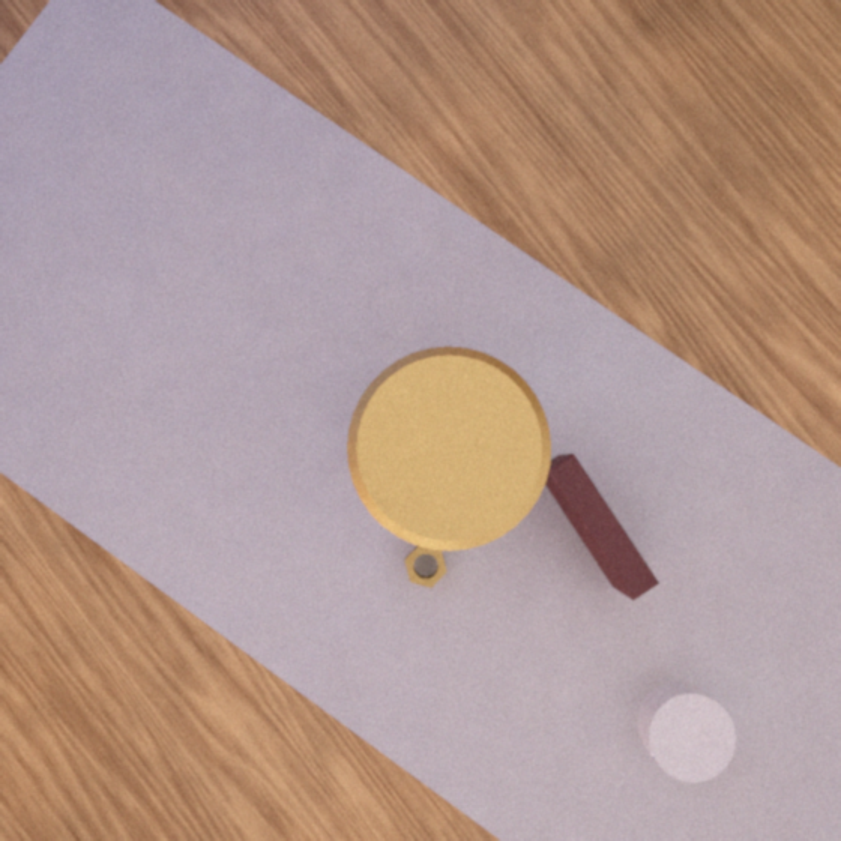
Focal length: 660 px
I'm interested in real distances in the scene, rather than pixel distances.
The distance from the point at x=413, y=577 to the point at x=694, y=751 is 0.157 meters.
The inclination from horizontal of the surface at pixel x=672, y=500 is 0°.
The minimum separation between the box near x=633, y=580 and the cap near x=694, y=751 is 0.054 meters.
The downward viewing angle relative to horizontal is 86°.
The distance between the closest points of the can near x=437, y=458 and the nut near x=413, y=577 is 0.011 meters.
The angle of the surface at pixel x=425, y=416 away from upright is 90°.
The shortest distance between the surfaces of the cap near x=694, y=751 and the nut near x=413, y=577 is 0.119 meters.
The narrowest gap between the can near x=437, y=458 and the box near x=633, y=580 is 0.012 meters.
